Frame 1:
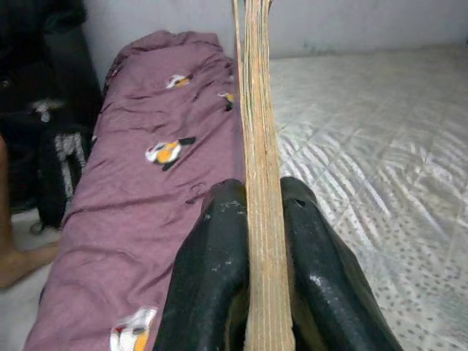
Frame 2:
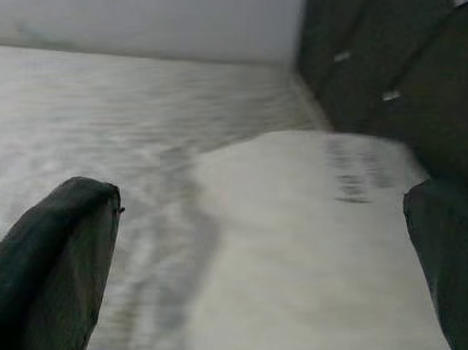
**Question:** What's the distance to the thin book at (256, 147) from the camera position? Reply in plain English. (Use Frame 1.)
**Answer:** Roughly 87 millimeters.

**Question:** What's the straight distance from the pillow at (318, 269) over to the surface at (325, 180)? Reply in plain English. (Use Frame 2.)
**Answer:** Around 137 millimeters, point to point.

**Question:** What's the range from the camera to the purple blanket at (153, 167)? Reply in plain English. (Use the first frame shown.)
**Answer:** 728 millimeters, roughly.

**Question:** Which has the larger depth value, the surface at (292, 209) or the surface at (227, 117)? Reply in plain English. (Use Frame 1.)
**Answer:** Farther: the surface at (227, 117)

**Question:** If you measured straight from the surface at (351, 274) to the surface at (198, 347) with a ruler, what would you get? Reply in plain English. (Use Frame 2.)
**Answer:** Estimated: 143 millimeters.

